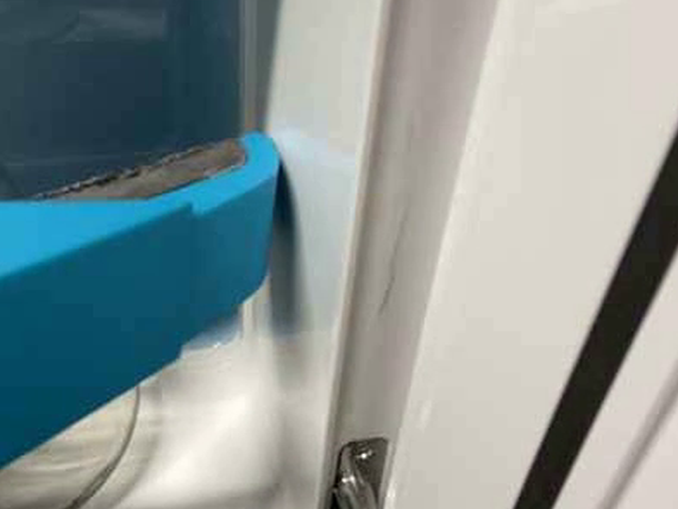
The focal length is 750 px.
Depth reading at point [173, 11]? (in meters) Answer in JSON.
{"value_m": 0.299}
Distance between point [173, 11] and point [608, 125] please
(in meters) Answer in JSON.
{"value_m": 0.239}
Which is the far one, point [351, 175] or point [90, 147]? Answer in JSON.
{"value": "point [90, 147]"}
